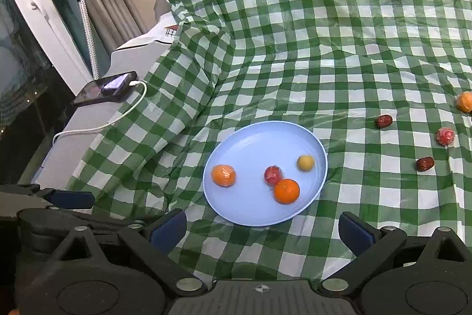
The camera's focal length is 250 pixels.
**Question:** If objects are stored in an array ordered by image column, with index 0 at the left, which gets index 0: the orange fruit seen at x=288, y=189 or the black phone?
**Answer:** the black phone

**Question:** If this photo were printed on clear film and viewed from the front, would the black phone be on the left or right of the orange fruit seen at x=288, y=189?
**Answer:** left

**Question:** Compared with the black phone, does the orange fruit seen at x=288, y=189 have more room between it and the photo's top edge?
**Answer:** yes

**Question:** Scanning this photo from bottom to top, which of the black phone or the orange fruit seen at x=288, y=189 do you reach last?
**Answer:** the black phone

